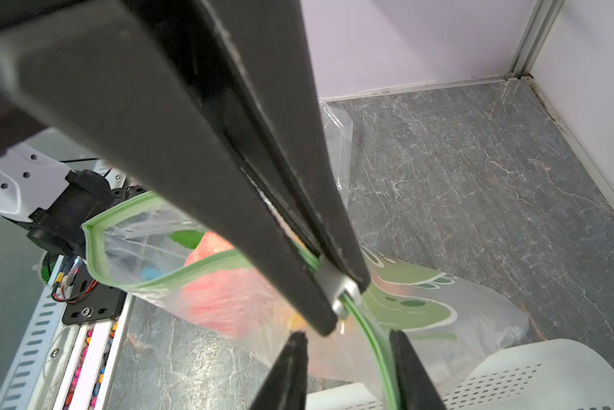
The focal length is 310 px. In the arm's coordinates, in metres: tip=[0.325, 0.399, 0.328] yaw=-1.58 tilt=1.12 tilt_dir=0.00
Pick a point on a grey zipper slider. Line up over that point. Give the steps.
Grey zipper slider: at (337, 286)
Going straight down, the gripper lands at: (351, 402)
Gap right in the image ≈ -0.001 m
Gap up in the image ≈ 0.012 m
Image right, in the arm's axes = (cos(yaw), sin(yaw)) = (cos(-1.58), sin(-1.58)) = (-0.009, -1.000)
Image up, in the arm's axes = (-sin(yaw), cos(yaw)) = (1.000, -0.009)
Move = gap right × image right + gap up × image up = -0.001 × (-0.009, -1.000) + 0.012 × (1.000, -0.009) = (0.012, 0.001) m
Goal = tip + move = (0.325, 0.399) + (0.012, 0.001) = (0.337, 0.400) m
Length of the move = √(0.012² + 0.001²) = 0.012 m
Lined up to begin with (within 0.02 m)? 0.012 < 0.02, so yes
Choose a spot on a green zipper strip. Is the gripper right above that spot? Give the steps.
Green zipper strip: at (381, 366)
Going straight down, the gripper lands at: (351, 402)
Gap right in the image ≈ 0.010 m
Gap up in the image ≈ -0.005 m, ignoring height (the point only appears above the landing spot because of the viewpoint)
Image right, in the arm's axes = (cos(yaw), sin(yaw)) = (cos(-1.58), sin(-1.58)) = (-0.009, -1.000)
Image up, in the arm's axes = (-sin(yaw), cos(yaw)) = (1.000, -0.009)
Move = gap right × image right + gap up × image up = 0.010 × (-0.009, -1.000) + (-0.005) × (1.000, -0.009) = (-0.005, -0.010) m
Goal = tip + move = (0.325, 0.399) + (-0.005, -0.010) = (0.320, 0.389) m
Length of the move = √((-0.005)² + (-0.010)²) = 0.011 m
Lined up (within 0.02 m)? 0.011 < 0.02, so yes
